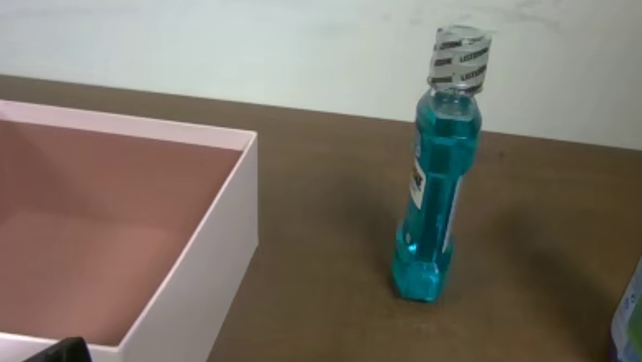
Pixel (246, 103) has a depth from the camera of 64 cm.
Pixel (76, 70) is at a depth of 66 cm.
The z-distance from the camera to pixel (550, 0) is 53 cm.
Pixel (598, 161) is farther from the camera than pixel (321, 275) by 18 cm.
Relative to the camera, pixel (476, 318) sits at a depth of 35 cm.
